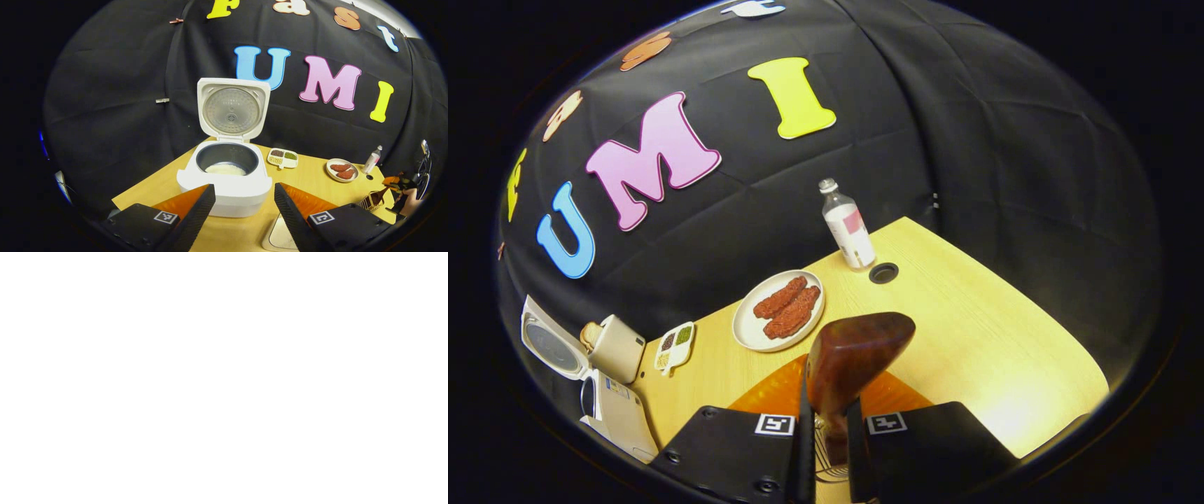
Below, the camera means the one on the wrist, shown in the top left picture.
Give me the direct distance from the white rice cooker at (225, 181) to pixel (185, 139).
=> Approx. 84.0 cm.
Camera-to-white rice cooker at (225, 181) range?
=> Approx. 27.4 cm.
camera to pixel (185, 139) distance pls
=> Approx. 105.5 cm.
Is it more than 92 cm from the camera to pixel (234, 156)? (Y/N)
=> N.
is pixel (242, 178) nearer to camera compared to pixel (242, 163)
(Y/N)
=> Y.
